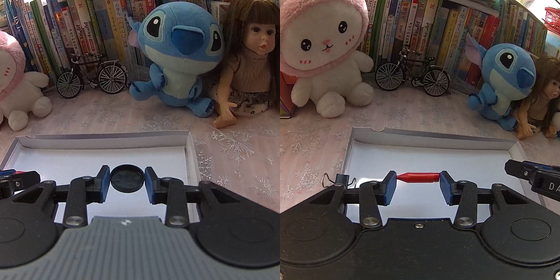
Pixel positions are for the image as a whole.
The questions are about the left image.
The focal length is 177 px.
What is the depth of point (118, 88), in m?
0.39
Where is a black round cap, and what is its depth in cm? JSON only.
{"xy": [127, 178], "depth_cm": 14.1}
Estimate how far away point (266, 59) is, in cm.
22.2
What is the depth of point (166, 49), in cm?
23.8
